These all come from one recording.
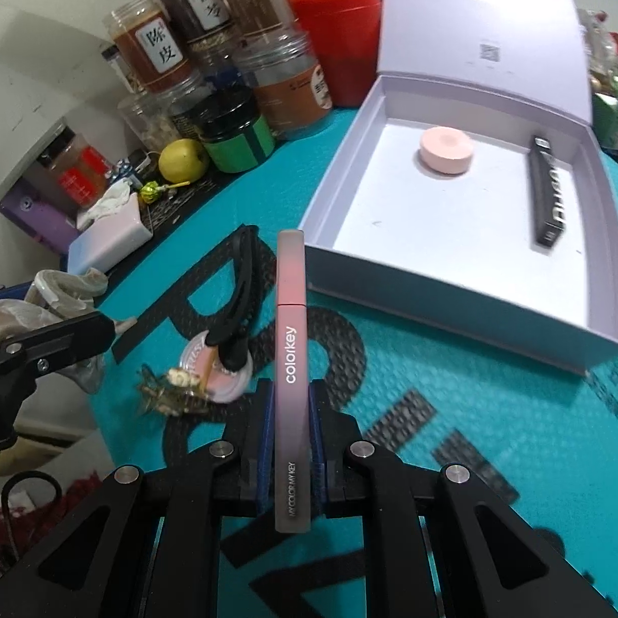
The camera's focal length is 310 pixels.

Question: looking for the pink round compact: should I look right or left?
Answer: right

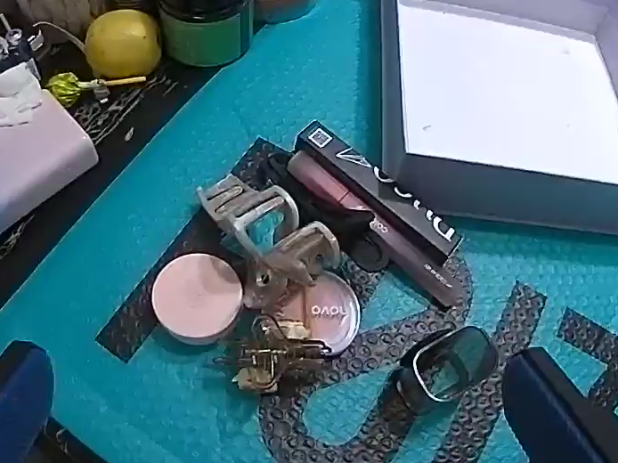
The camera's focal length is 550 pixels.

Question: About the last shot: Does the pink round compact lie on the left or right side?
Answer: left

